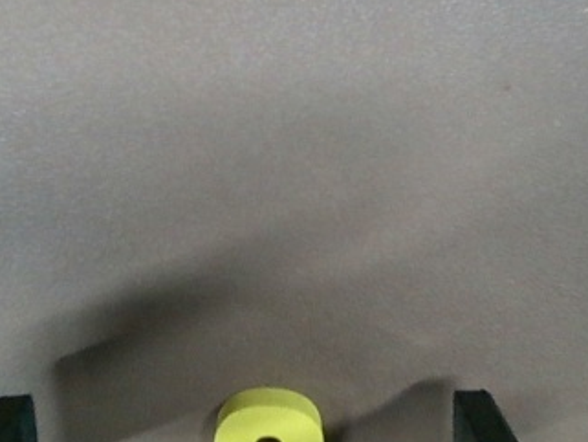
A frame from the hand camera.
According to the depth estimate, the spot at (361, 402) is 0.159 metres from the camera.
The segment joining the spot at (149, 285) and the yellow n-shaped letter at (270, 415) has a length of 0.037 metres.
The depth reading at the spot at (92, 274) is 0.151 metres.
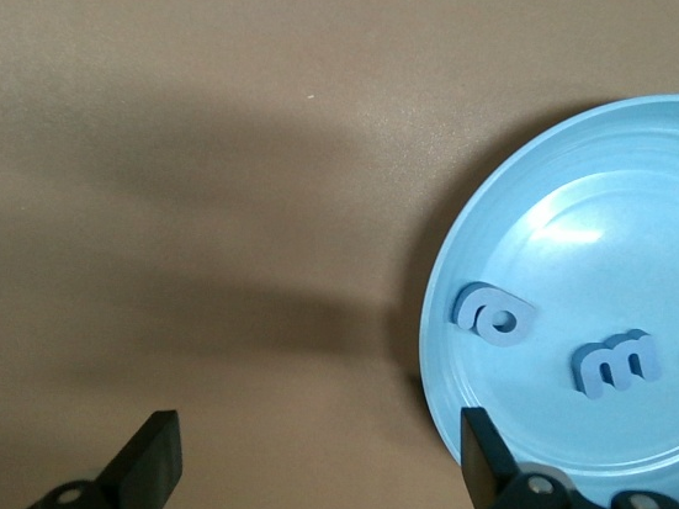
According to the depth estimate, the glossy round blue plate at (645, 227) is 0.206 metres from the camera.
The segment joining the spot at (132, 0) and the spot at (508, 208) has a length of 0.177 metres.
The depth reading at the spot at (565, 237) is 0.207 metres.
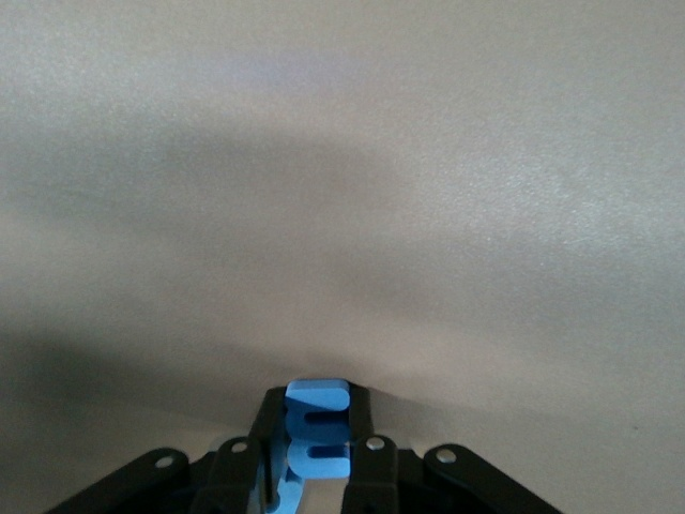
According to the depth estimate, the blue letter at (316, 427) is 0.145 metres from the camera.
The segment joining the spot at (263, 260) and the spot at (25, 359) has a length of 0.102 metres.
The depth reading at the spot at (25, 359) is 0.158 metres.
